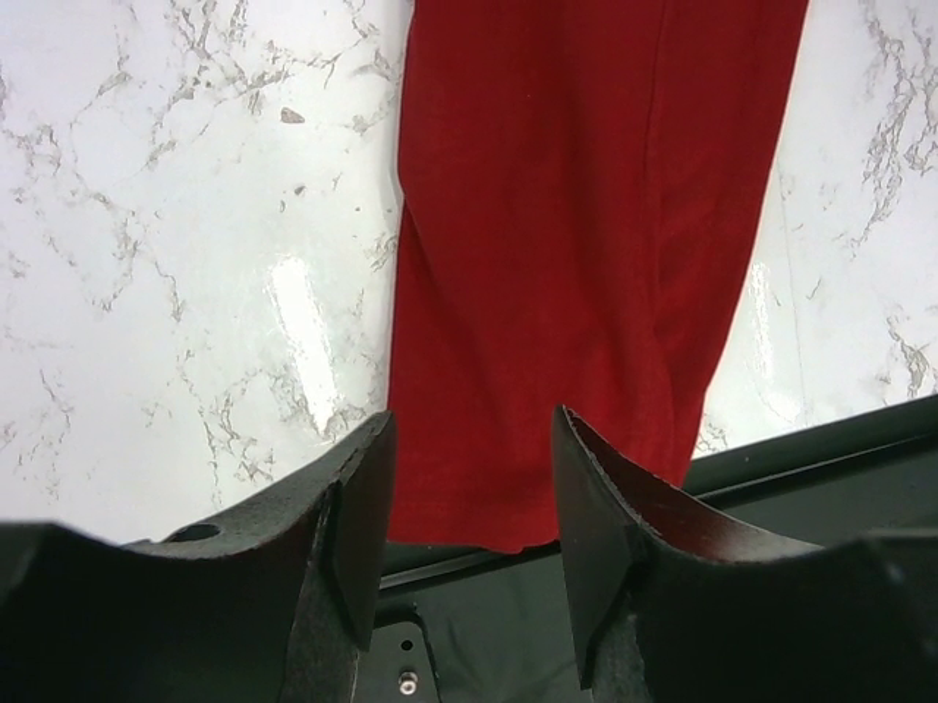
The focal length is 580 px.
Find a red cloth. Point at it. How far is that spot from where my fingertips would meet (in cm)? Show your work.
Where the fingertips would meet: pixel (470, 425), depth ≈ 14.9 cm
Red cloth: pixel (588, 139), depth ≈ 27.7 cm
Forward = object depth - fingertip depth = 27.7 - 14.9 = 12.8 cm
Right of the fingertips ≈ 5.6 cm
Down from the fingertips ≈ -12.2 cm
Distance = sqrt(forward^2 + right^2 + down^2) = sqrt(12.8^2 + 5.6^2 + (-12.2)^2) = 18.5 cm
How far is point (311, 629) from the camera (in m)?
0.07
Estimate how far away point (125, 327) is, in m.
0.27
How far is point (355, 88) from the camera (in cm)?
26.5
